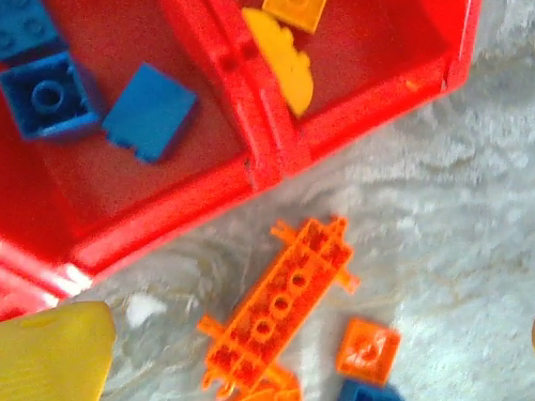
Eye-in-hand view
object width the small orange square (millimetres): 34
the blue brick seen at (18, 31) depth value (millimetres): 210
